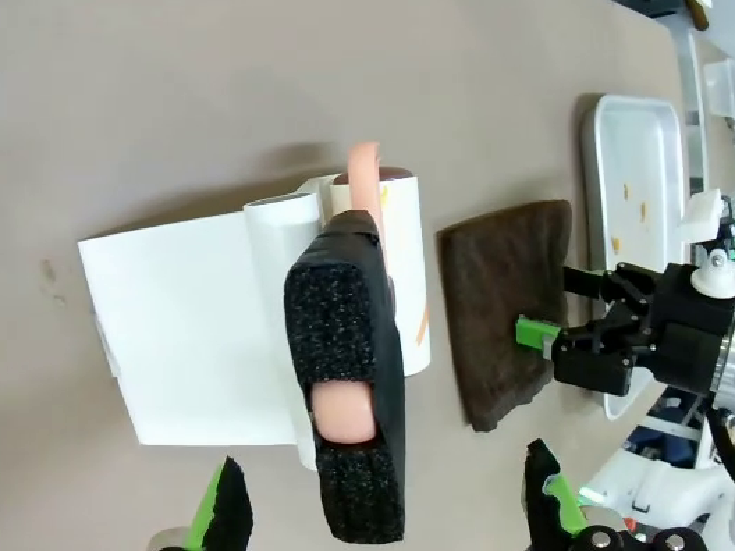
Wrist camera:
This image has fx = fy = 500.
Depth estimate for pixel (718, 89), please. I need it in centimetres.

144.5 cm

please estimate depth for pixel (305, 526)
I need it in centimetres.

29.4 cm

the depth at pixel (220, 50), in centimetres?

22.9 cm

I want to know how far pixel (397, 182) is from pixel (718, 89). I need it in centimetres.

187.3 cm

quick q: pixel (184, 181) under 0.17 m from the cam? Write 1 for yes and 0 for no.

0

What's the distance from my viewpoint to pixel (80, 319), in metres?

0.201 m

